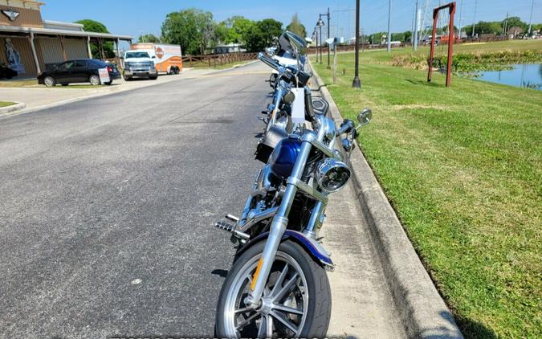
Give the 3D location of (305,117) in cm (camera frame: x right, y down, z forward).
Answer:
(27, -41, 323)

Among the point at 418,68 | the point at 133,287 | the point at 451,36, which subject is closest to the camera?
the point at 133,287

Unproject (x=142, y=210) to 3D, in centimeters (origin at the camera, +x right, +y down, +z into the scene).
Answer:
(-145, 47, 461)

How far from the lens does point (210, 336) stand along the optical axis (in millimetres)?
2600

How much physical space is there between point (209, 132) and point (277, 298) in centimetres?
690

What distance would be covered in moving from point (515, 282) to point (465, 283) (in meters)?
0.34

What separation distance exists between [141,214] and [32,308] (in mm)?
1703

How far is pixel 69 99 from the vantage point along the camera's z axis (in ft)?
55.4

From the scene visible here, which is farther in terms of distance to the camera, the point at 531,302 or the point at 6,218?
the point at 6,218

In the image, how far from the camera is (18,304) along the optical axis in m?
2.95

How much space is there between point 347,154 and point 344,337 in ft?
4.22

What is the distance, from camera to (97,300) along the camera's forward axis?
298 centimetres

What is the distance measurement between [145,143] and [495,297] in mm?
6758

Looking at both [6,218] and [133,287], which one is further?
[6,218]

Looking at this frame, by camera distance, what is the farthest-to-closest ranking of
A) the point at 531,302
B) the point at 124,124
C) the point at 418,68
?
the point at 418,68, the point at 124,124, the point at 531,302

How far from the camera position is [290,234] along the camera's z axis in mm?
2268

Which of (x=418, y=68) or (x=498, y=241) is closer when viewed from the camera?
(x=498, y=241)

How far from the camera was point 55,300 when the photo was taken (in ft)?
9.80

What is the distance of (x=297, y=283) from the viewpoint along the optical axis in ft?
7.57

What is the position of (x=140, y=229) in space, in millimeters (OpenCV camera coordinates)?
(-1316, 605, 4141)

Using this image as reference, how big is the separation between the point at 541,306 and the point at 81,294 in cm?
315

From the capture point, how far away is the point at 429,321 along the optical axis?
2.46 m

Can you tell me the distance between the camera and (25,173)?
625 cm
